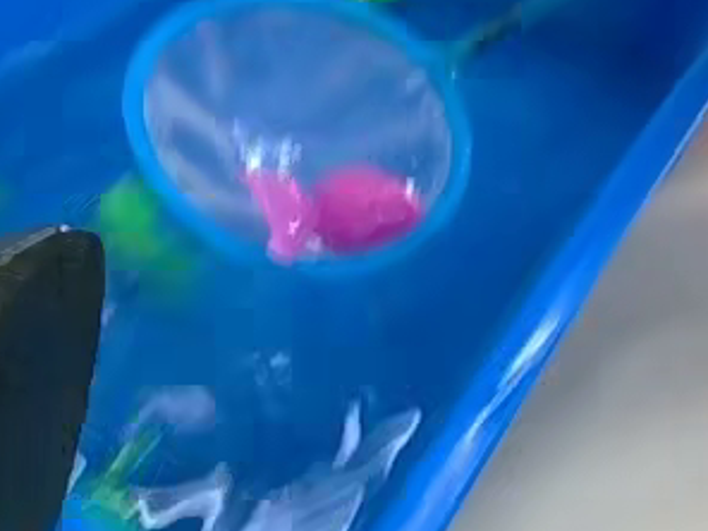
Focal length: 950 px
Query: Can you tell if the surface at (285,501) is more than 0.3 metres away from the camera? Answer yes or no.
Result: No
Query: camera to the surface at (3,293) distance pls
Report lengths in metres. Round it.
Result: Somewhere near 0.07 metres.
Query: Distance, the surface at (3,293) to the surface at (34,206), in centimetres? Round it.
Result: Close to 18 centimetres.
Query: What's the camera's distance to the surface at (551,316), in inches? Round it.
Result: Somewhere near 8 inches.
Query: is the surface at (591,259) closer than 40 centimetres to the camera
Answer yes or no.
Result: Yes
